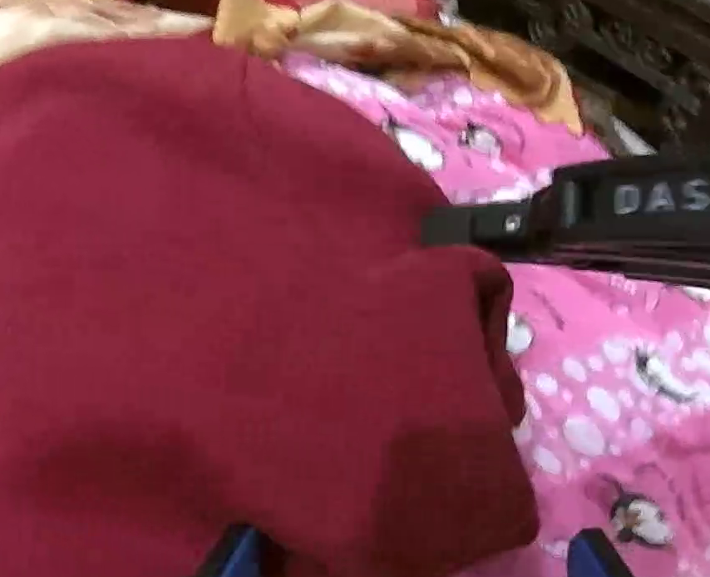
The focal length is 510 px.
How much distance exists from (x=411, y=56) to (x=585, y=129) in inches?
7.95

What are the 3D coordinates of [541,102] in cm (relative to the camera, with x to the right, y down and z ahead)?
(18.5, -20.2, 48.2)

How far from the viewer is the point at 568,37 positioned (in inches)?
38.05

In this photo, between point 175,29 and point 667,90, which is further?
point 667,90

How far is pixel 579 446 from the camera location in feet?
0.762

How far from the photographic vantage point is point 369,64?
0.486 meters

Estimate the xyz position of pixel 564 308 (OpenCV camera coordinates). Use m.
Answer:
(0.127, 0.009, 0.291)

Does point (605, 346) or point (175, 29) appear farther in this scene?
point (175, 29)

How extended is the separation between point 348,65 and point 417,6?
0.431m

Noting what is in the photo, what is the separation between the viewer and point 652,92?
33.11 inches

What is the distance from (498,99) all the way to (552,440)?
0.378 metres

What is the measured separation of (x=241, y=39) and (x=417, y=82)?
0.239 m

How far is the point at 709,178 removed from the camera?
0.074 meters

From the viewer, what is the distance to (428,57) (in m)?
0.479

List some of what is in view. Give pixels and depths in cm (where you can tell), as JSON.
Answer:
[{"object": "dark red garment", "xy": [202, 329]}, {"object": "pink penguin bedspread", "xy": [600, 431], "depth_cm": 23.8}]

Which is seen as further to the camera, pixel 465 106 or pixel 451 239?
pixel 465 106

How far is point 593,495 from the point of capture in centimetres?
21.2

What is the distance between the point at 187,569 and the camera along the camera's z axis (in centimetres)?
11.2
